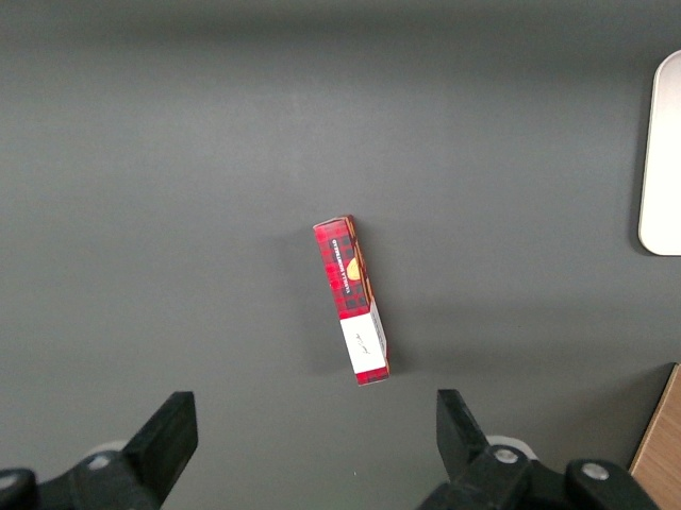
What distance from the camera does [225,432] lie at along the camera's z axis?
664 mm

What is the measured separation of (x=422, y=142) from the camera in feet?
1.889

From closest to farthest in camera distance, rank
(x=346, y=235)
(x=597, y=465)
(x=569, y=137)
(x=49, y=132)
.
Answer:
(x=597, y=465) → (x=346, y=235) → (x=569, y=137) → (x=49, y=132)

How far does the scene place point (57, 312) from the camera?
0.657 metres

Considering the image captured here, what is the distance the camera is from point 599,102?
550mm

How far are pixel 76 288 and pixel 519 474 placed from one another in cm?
72.2

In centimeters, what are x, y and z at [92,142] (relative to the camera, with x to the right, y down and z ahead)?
(-37.6, -17.6, 61.3)

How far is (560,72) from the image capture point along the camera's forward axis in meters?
0.549

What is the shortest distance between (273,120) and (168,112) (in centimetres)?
15.6

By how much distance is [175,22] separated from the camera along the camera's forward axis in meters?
0.579

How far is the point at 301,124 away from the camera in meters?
0.585

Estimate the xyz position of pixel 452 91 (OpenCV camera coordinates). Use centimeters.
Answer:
(15.0, -23.1, 56.3)

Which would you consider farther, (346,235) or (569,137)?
(569,137)

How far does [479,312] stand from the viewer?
1.979ft

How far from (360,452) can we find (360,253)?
320mm

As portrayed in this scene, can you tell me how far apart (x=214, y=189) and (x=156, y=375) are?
31.4 cm

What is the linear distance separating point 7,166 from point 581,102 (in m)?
0.840

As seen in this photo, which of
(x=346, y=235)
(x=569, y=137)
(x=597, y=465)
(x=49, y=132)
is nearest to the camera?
(x=597, y=465)

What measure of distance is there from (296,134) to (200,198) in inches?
6.73

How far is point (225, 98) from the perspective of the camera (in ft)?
1.930

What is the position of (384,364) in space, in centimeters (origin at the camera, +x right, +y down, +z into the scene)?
(5.2, 13.3, 52.3)

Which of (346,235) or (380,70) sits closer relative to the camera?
(346,235)

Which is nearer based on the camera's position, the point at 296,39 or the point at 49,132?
the point at 296,39
